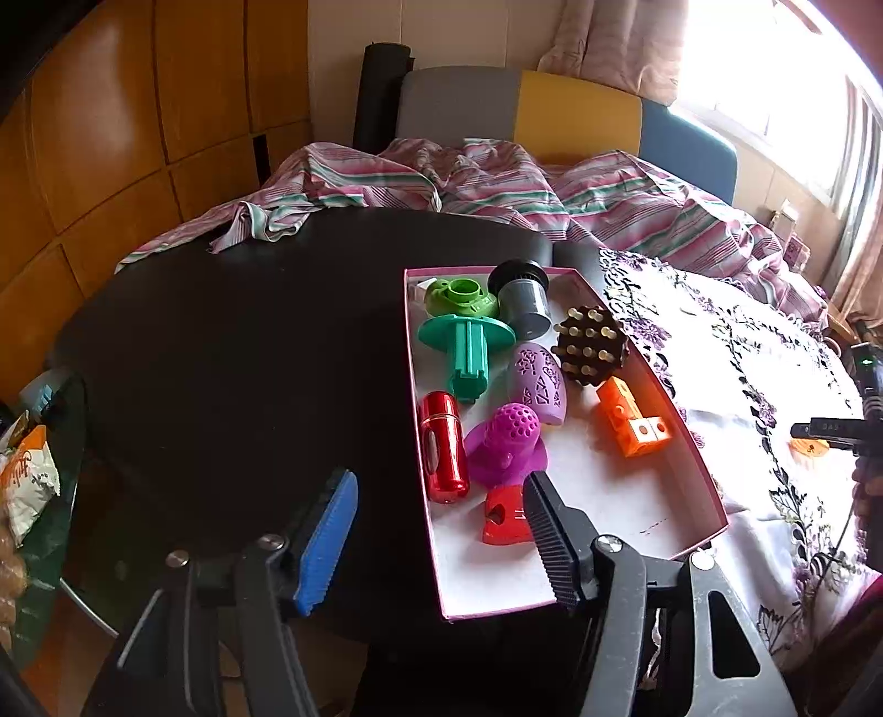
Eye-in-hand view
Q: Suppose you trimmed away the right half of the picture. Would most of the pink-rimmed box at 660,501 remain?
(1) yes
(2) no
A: (2)
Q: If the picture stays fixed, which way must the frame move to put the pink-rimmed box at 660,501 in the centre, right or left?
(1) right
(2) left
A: (1)
